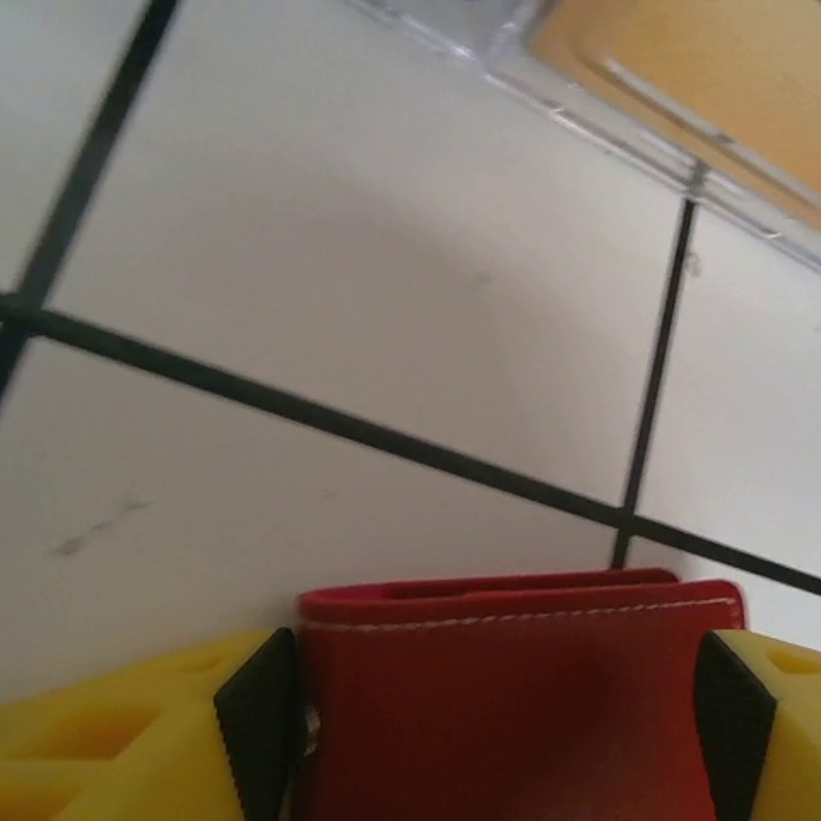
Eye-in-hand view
the card holder @ (x=491, y=650) from gripper fingertips: 2 millimeters
